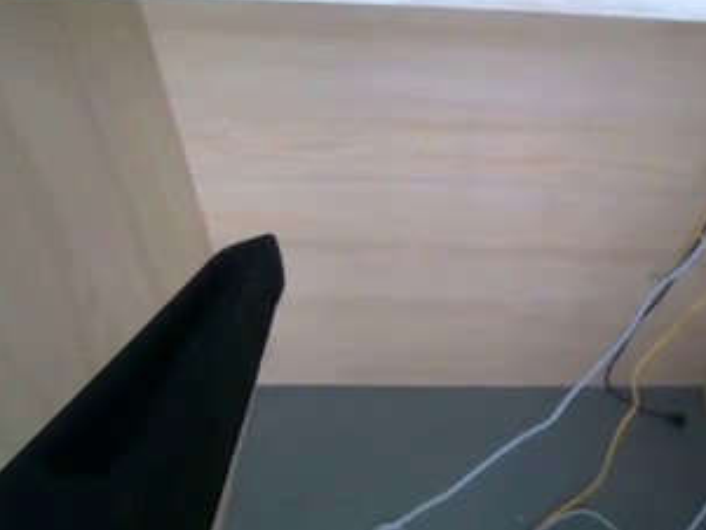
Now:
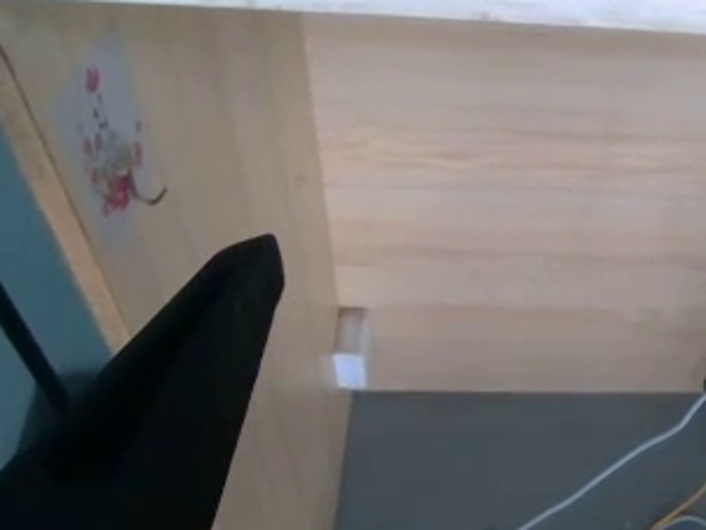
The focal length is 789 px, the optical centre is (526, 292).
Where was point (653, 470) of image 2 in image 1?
[550, 463]
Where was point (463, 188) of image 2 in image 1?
[330, 179]
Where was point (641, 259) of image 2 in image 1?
[522, 250]
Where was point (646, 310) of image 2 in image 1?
[536, 302]
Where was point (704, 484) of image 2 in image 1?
[601, 477]
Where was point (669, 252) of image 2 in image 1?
[549, 243]
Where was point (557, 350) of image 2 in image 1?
[453, 343]
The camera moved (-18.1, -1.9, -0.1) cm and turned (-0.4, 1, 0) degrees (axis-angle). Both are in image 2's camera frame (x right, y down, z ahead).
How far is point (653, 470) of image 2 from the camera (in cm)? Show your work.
Match in image 1: (550, 463)
Lens distortion: small
Corrected for the turn = (550, 463) rotated by (0.4, -1, 0) degrees = (536, 457)
Disparity in x = 536 − 653 = -117 px
Pixels from centre = 536 − 526 = 10 px
Depth = (focal length × move right − pixels from centre × move ahead) ÷ disparity = (789 × (-18.1) − 10 × (-0.1)) ÷ (-117) = (-14280.9 − (-1)) ÷ (-117) = -14279.9 ÷ (-117) = 122.1 cm
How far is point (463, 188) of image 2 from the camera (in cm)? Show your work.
Match in image 1: (330, 179)
Lens distortion: small
Corrected for the turn = (330, 179) rotated by (0.4, -1, 0) degrees = (315, 173)
Disparity in x = 315 − 463 = -148 px
Pixels from centre = 315 − 526 = -211 px
Depth = (focal length × move right − pixels from centre × move ahead) ÷ disparity = (789 × (-18.1) − (-211) × (-0.1)) ÷ (-148) = (-14280.9 − 21.1) ÷ (-148) = -14302 ÷ (-148) = 96.6 cm
